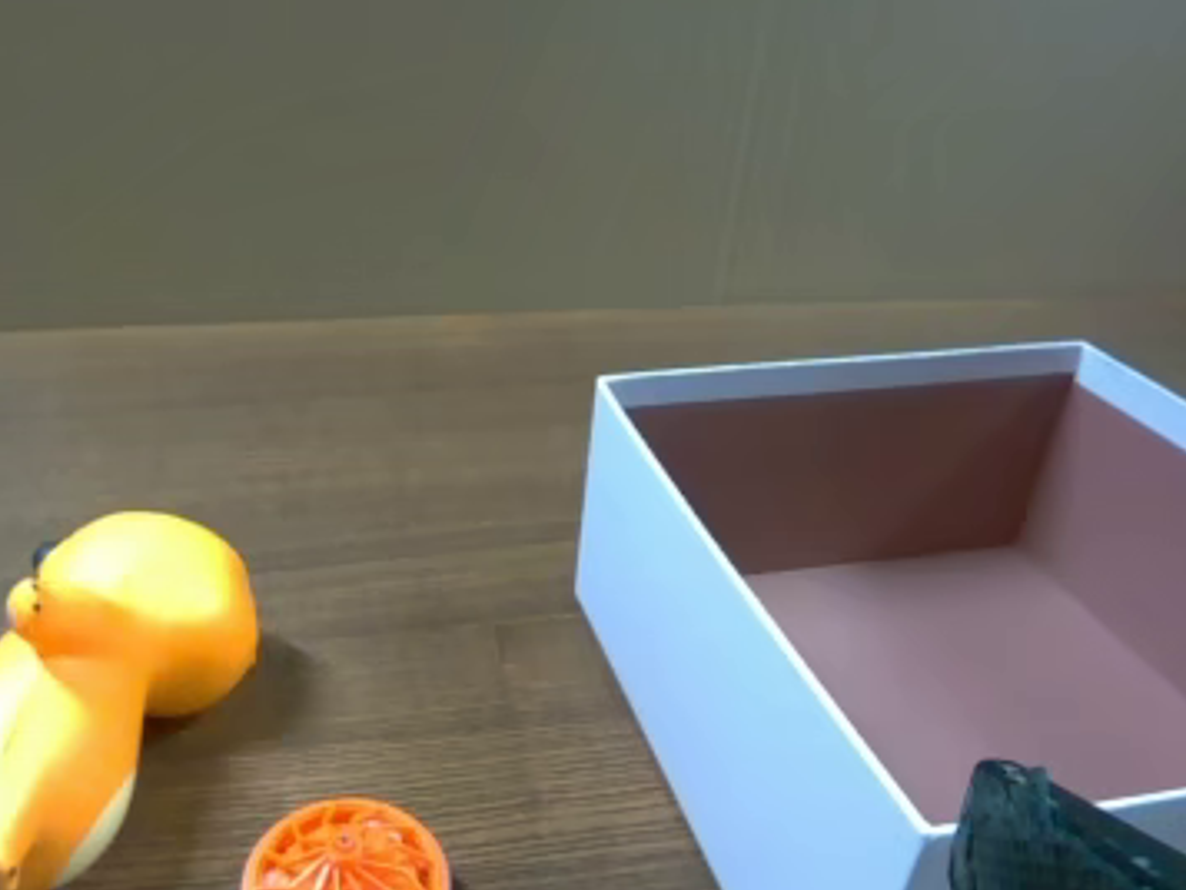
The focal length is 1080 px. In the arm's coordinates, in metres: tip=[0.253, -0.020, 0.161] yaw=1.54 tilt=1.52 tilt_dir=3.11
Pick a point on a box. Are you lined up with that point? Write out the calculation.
Box: at (948, 559)
Going straight down, the gripper lands: below the picture
Error right in the picture ~ 0.205 m
Error up in the picture ~ 0.284 m
Picture right, in the arm's axes = (cos(yaw), sin(yaw)) = (cos(1.54), sin(1.54)) = (0.031, 1.000)
Picture up, in the arm's axes = (-sin(yaw), cos(yaw)) = (-1.000, 0.031)
Move = error right * picture right + error up * picture up = 0.205 * (0.031, 1.000) + 0.284 * (-1.000, 0.031) = (-0.278, 0.214) m
Target = tip + move = (0.253, -0.020) + (-0.278, 0.214) = (-0.025, 0.194) m
Distance to move = sqrt((-0.278)**2 + 0.214**2) = 0.351 m
Lined up (within 0.02 m)? 0.351 >= 0.02, so no
